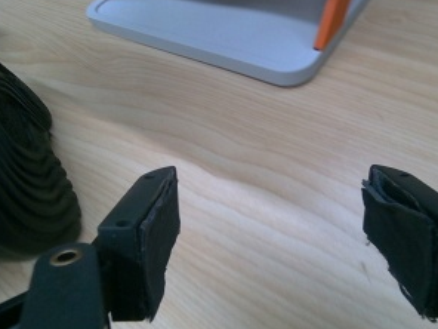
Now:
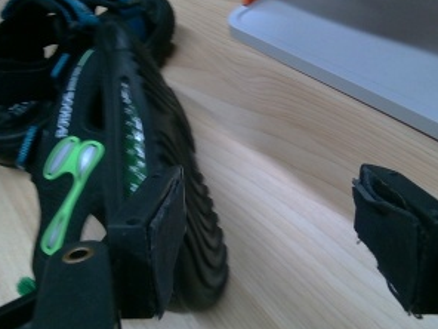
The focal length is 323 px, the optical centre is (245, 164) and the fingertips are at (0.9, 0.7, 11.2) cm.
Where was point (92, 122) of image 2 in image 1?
out of view
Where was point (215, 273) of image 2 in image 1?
[47, 222]
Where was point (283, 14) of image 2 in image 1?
out of view
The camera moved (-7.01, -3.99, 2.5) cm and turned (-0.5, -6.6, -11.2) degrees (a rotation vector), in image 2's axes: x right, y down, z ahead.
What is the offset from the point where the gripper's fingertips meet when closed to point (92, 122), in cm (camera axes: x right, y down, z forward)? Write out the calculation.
In image 1: out of view, so can't triangulate
Depth ~ 15.4 cm
Right of the camera = (x - centre x) * depth / focal length = (92 - 245) * 15.4 / 323 = -7.3 cm
Down from the camera = (y - centre y) * depth / focal length = (122 - 164) * 15.4 / 323 = -2.0 cm
Offset = (right, down, depth) - fingertips = (-7.3, -2.0, 15.4) - (0.9, 0.7, 11.2) = (-8.2, -2.7, 4.2) cm
Between the fingers? no
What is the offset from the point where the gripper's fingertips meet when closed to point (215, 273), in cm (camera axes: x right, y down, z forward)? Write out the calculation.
In image 1: (47, 222)
Lens distortion: small
Without the rotation = (47, 222) rotated by (0.5, 6.6, 11.2) degrees = (88, 182)
Shift in x = 88 - 215 = -127 px
Pixels from centre = 88 - 245 = -157 px
Depth = (focal length * move right - pixels from centre * move ahead) / shift = (323 * (-7.01) - (-157) * 2.5) / (-127) = (-2264.23 - (-392.5)) / (-127) = -1871.73 / (-127) = 14.7 cm
Right of the camera = (x - centre x) * depth / focal length = (215 - 245) * 14.7 / 323 = -1.4 cm
Down from the camera = (y - centre y) * depth / focal length = (273 - 164) * 14.7 / 323 = 5.0 cm
Offset = (right, down, depth) - fingertips = (-1.4, 5.0, 14.7) - (0.9, 0.7, 11.2) = (-2.3, 4.3, 3.5) cm
Between the fingers? no
